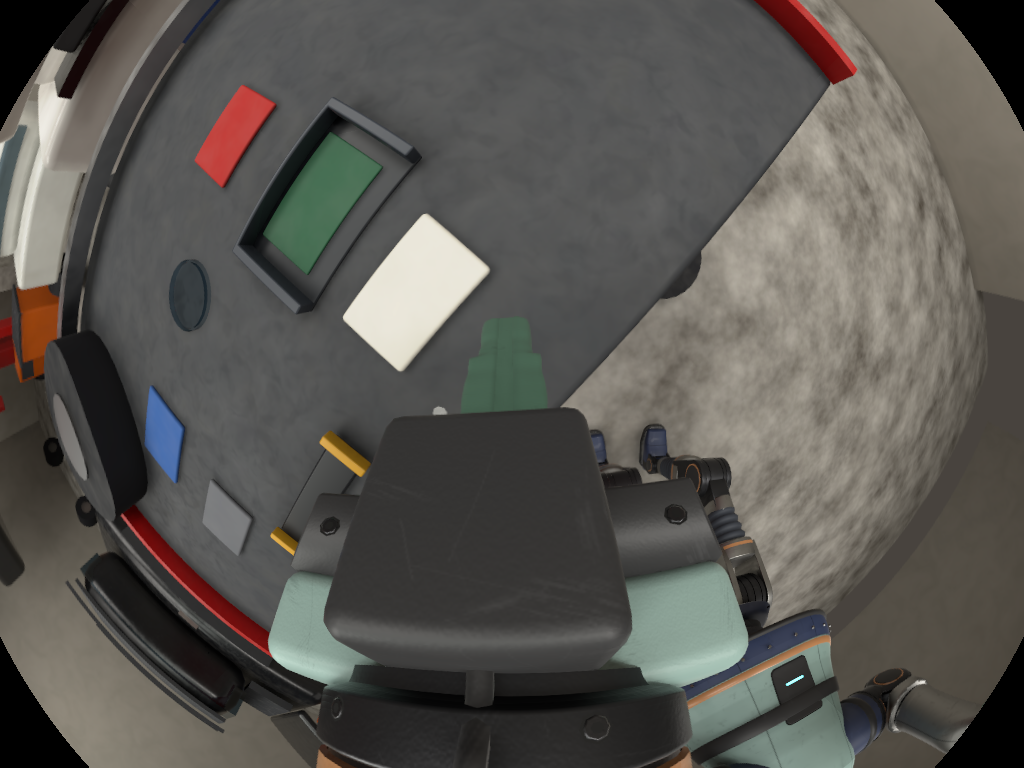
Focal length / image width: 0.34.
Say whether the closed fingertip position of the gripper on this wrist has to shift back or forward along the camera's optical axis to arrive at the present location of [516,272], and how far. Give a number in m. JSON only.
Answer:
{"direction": "forward", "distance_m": 0.084}

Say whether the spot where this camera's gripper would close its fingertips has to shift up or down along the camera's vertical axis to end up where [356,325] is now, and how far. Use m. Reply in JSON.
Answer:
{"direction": "up", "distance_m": 0.022}

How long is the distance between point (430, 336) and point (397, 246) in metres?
0.075

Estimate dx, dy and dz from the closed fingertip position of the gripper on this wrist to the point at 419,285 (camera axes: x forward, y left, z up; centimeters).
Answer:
(8.0, 6.8, 5.0)

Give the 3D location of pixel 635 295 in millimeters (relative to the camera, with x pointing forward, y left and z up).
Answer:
(254, -97, 70)

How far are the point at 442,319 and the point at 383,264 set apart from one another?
0.212 feet

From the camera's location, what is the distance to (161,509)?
35.6 cm

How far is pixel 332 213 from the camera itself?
0.230 metres

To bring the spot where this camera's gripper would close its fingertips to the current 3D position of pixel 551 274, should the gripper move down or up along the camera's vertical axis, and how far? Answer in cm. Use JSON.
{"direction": "up", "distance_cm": 5.8}

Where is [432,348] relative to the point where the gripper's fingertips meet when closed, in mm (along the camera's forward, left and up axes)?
(102, 61, 3)

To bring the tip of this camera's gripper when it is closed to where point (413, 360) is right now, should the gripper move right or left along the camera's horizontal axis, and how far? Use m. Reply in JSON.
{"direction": "left", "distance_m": 0.078}

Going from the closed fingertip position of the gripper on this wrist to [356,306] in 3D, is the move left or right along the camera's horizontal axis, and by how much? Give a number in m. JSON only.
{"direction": "left", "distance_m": 0.122}

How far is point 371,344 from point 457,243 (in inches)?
4.14

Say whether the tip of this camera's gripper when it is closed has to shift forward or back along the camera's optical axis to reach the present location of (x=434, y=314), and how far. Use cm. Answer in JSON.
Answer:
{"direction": "forward", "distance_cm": 8.6}

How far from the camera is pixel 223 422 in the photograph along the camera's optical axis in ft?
0.970

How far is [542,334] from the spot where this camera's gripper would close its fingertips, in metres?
0.102

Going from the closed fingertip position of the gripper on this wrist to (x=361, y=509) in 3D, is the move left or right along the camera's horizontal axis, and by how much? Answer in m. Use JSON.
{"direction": "left", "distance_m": 0.016}

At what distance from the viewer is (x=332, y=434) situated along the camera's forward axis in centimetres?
28.0

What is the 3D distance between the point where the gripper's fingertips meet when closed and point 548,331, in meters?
0.103

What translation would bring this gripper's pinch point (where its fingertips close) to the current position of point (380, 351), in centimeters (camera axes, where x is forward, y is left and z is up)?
(9.5, 10.3, 0.1)
